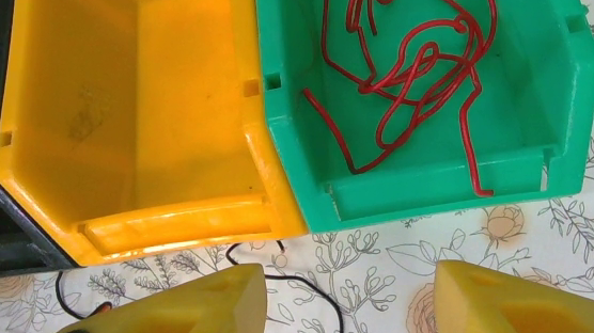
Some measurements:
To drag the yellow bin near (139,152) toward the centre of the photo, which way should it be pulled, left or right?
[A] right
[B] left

A

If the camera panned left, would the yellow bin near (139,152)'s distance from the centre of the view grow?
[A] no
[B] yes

A

